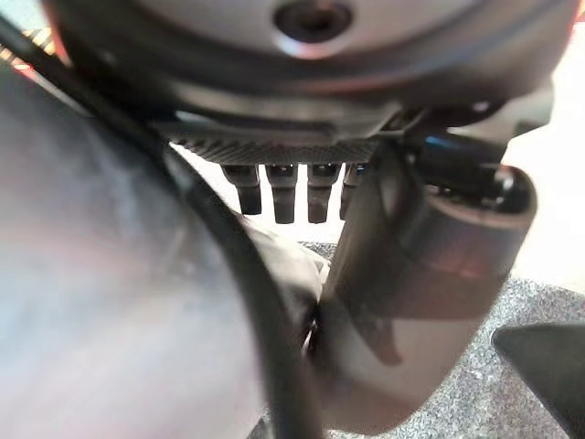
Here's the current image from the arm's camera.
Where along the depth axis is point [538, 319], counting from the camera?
441 millimetres
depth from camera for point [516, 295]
462 millimetres
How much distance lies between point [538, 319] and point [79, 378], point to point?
574 millimetres
